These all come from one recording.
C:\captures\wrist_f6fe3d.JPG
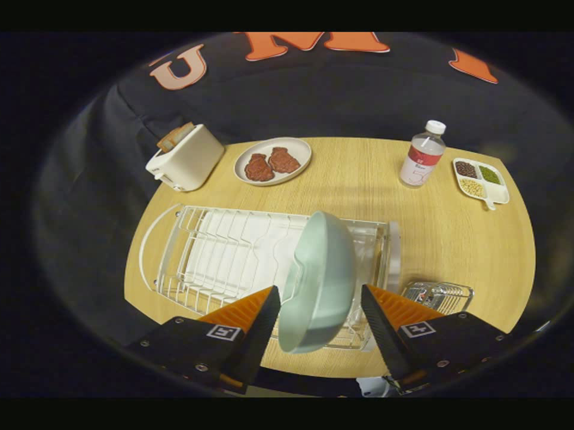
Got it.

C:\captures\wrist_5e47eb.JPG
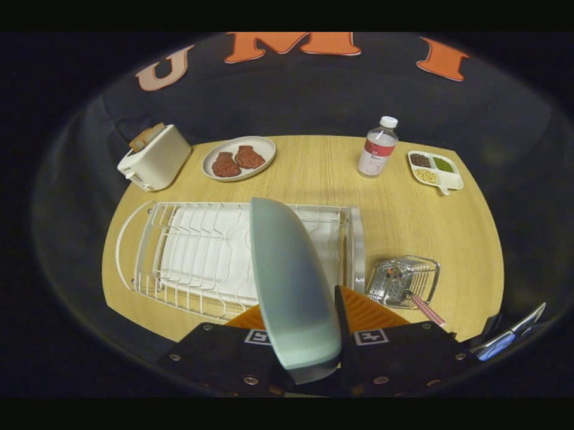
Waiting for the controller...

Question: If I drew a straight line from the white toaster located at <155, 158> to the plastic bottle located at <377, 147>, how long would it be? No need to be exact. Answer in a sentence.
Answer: The white toaster located at <155, 158> and the plastic bottle located at <377, 147> are 0.52 m apart.

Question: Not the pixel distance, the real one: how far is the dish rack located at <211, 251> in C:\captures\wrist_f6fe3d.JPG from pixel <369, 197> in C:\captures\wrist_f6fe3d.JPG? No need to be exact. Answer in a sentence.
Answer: The direct distance between the dish rack located at <211, 251> in C:\captures\wrist_f6fe3d.JPG and pixel <369, 197> in C:\captures\wrist_f6fe3d.JPG works out to 0.35 m.

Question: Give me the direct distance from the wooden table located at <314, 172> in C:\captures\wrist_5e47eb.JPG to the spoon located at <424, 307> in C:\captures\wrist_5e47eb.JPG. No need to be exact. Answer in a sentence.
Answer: The distance from the wooden table located at <314, 172> in C:\captures\wrist_5e47eb.JPG to the spoon located at <424, 307> in C:\captures\wrist_5e47eb.JPG is 0.38 m.

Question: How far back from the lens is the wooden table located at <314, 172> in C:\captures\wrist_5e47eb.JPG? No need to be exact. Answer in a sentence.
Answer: Measured from the camera, the wooden table located at <314, 172> in C:\captures\wrist_5e47eb.JPG is 0.44 m away.

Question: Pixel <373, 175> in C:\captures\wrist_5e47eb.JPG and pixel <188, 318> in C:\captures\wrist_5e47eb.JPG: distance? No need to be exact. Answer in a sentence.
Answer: From pixel <373, 175> in C:\captures\wrist_5e47eb.JPG to pixel <188, 318> in C:\captures\wrist_5e47eb.JPG it is 0.53 m.

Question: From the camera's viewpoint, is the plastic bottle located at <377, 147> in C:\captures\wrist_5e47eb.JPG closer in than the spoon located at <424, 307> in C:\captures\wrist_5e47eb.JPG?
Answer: No.

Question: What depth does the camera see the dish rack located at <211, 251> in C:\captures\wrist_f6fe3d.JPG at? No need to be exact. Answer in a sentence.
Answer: The picture puts the dish rack located at <211, 251> in C:\captures\wrist_f6fe3d.JPG at a depth of 0.40 m.

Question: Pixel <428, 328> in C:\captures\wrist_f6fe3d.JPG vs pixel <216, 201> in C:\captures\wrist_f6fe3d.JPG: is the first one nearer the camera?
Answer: Yes.

